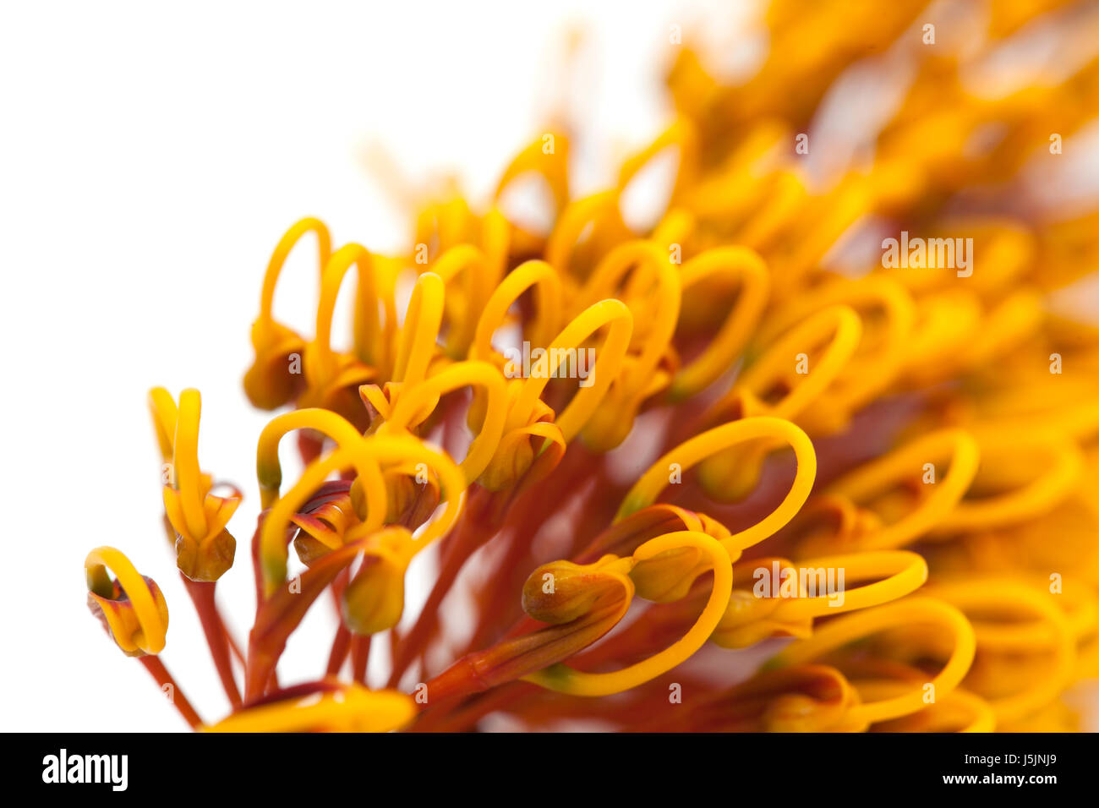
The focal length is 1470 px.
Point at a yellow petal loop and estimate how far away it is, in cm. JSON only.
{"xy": [886, 621], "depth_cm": 10.3}
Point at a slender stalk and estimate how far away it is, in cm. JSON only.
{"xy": [215, 635], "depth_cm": 9.9}
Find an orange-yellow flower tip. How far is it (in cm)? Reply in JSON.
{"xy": [125, 603], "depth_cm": 9.4}
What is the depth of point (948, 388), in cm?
12.3
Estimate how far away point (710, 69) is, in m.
0.133
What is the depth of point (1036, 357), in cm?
12.7
